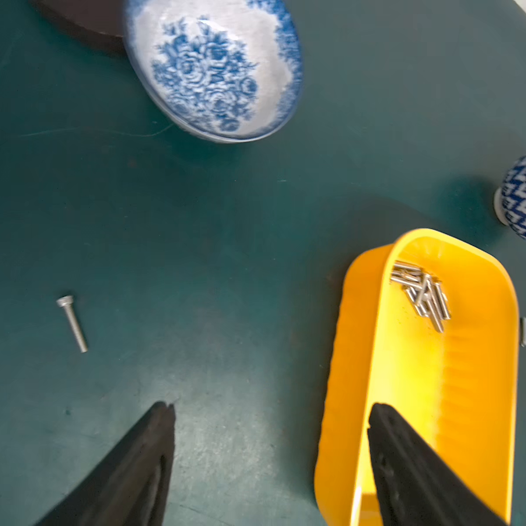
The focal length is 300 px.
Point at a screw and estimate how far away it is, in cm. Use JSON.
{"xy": [65, 302], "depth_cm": 18.2}
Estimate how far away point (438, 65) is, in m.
0.346
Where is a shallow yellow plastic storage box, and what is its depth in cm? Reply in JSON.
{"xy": [445, 377], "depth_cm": 29.9}
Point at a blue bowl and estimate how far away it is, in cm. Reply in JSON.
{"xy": [214, 53], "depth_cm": 22.3}
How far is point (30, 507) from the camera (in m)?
0.170
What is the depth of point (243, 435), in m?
0.221
